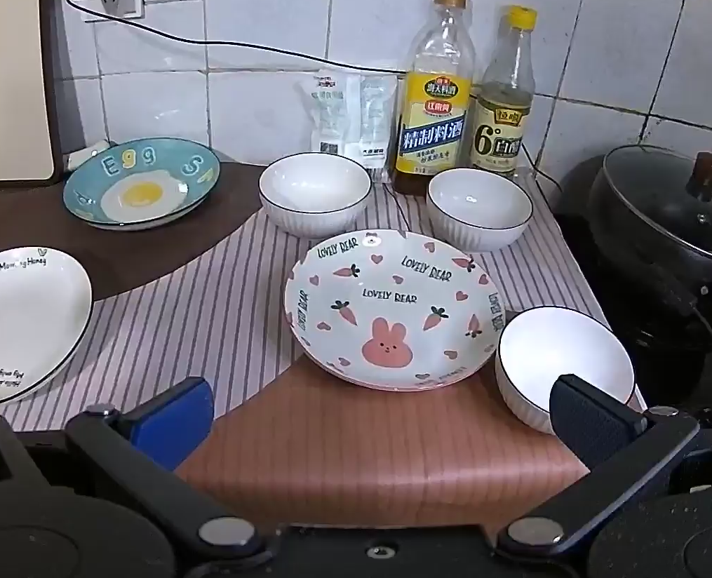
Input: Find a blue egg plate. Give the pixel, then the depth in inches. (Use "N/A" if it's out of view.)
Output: (142, 182), 24.5 in
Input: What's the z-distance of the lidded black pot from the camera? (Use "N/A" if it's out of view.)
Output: ~18.8 in
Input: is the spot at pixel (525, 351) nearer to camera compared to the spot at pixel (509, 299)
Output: Yes
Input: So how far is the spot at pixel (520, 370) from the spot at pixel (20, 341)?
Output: ~18.2 in
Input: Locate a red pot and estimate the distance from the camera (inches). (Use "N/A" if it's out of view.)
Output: N/A
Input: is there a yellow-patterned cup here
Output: No
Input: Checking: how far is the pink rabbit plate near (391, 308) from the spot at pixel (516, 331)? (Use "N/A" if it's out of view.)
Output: ~5.0 in
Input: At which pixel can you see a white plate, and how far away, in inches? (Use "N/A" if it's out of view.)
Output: (3, 325), 17.4 in
